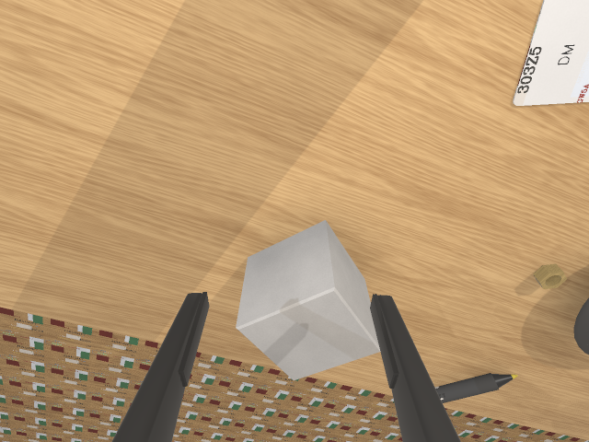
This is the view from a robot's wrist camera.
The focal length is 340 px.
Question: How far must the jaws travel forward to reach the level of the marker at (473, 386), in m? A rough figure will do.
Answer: approximately 0.08 m

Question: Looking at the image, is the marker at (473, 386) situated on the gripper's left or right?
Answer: right

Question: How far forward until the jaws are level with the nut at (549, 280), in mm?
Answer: approximately 82 mm

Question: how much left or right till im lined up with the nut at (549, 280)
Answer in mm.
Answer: right by 189 mm

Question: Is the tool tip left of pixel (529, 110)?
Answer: yep

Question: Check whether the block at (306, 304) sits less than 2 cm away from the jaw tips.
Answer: nope

